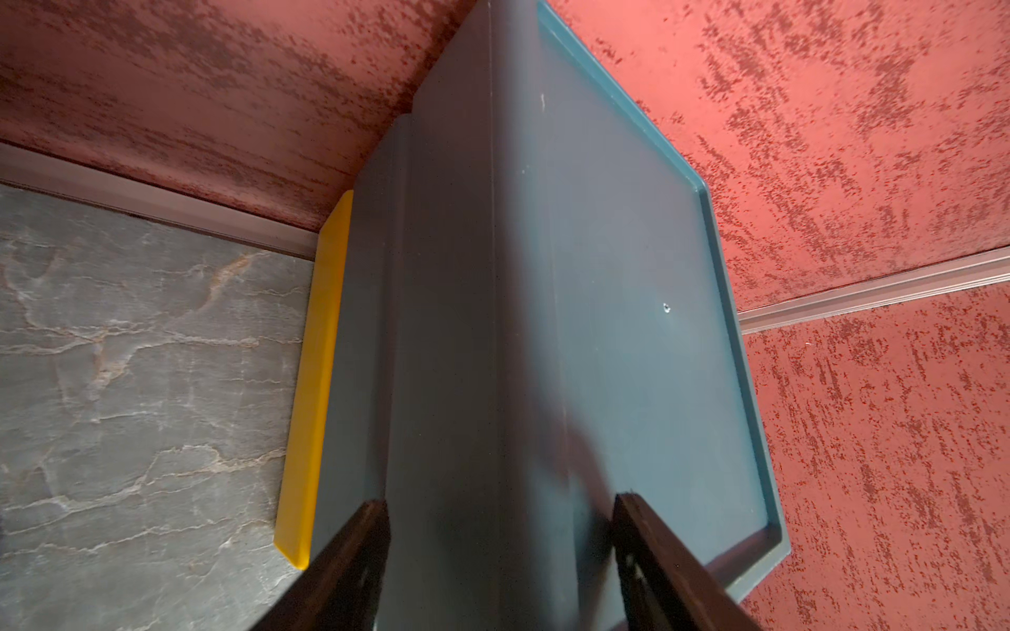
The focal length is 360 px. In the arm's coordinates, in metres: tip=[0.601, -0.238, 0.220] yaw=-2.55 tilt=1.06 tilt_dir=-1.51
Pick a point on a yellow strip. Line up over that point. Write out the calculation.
Yellow strip: at (300, 485)
Going straight down, the gripper lands at: (501, 513)
Gap right in the picture ~ -0.013 m
Gap up in the picture ~ 0.003 m
Picture right, in the arm's axes = (cos(yaw), sin(yaw)) = (cos(-2.55), sin(-2.55)) = (-0.830, -0.558)
Picture up, in the arm's axes = (-sin(yaw), cos(yaw)) = (0.558, -0.830)
Move = gap right * picture right + gap up * picture up = -0.013 * (-0.830, -0.558) + 0.003 * (0.558, -0.830) = (0.012, 0.005) m
New position = tip + move = (0.601, -0.238) + (0.012, 0.005) = (0.613, -0.233) m
Length of the move = sqrt(0.012**2 + 0.005**2) = 0.013 m
Lined up before moving (within 0.02 m)? 0.013 < 0.02, so yes
